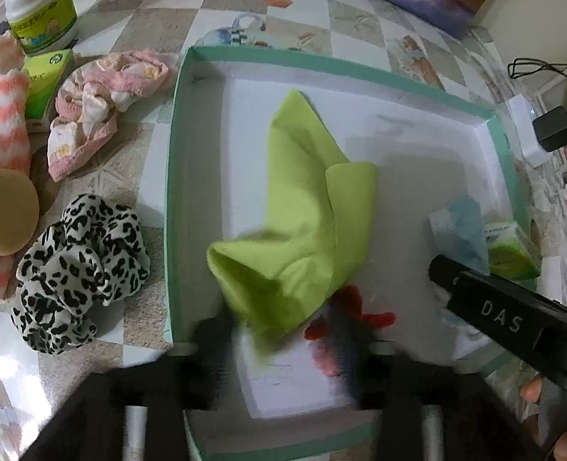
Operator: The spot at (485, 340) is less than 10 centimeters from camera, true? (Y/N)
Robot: N
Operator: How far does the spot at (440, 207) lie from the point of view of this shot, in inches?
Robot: Its depth is about 7.5 inches.
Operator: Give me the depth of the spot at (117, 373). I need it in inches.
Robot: Around 2.6 inches.
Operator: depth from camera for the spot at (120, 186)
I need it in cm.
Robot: Its depth is about 14.0 centimeters.
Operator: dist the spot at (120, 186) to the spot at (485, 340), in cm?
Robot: roughly 30.3 centimeters
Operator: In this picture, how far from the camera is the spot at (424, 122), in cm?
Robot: The depth is 20.8 centimeters.
